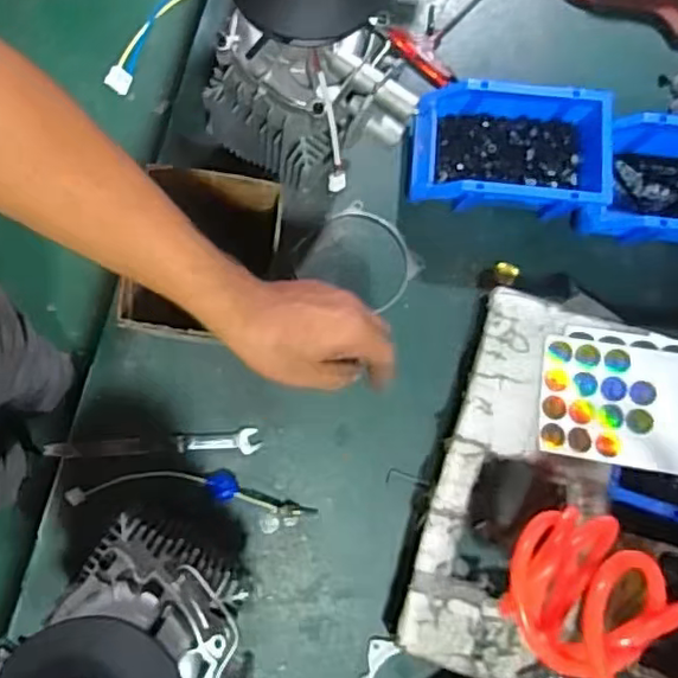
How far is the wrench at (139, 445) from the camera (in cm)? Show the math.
Edges: (43, 446), (259, 441)
True size across the view: about 21.1 cm
Size in the image = sqrt((259 - 43)^2 + (446 - 441)^2) = 216 px
Focal length: about 680 px
Depth = focal length * true size / size in the image = 680 * 21.1 / 216 = 66.4 cm
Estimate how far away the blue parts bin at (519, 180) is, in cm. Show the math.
Edges: (408, 139), (611, 156)
True size across the view: about 20.5 cm
Size in the image = sqrt((611 - 408)^2 + (156 - 139)^2) = 204 px
Depth = focal length * true size / size in the image = 680 * 20.5 / 204 = 68.3 cm
